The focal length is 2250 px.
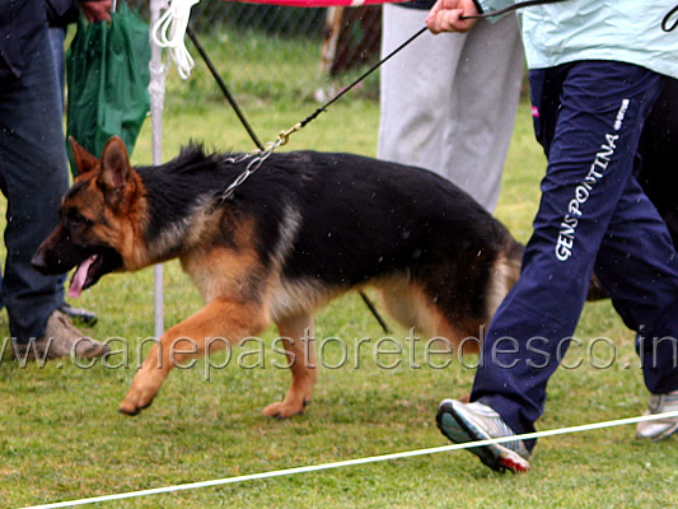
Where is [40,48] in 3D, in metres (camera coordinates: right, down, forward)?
(-1.23, -0.85, 9.26)

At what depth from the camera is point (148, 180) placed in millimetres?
8092

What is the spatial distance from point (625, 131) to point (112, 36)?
3110 mm

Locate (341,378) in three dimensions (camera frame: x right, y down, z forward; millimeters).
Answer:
(11, 538, 9731)

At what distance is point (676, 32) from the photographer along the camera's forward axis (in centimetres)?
697

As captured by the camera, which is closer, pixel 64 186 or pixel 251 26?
pixel 64 186

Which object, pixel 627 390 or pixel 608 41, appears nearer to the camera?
pixel 608 41

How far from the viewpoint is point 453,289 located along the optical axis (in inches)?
330

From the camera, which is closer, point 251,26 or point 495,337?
point 495,337

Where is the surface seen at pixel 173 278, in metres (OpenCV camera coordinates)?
(-0.95, 0.14, 12.92)

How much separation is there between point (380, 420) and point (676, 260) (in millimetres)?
1530

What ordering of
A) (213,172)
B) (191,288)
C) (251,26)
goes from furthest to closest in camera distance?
(251,26) → (191,288) → (213,172)

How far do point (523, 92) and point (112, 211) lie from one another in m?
18.2

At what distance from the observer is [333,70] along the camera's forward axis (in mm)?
25218

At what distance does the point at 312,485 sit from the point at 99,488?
66cm

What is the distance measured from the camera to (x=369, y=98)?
25750 millimetres

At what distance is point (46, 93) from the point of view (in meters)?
9.36

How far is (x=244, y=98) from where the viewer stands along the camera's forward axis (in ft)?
80.8

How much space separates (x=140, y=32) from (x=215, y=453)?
7.91 feet

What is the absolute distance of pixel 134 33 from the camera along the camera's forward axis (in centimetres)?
942

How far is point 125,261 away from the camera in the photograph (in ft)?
26.6

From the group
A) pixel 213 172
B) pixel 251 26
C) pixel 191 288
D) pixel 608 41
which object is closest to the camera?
pixel 608 41

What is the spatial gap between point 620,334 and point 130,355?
2.40 meters
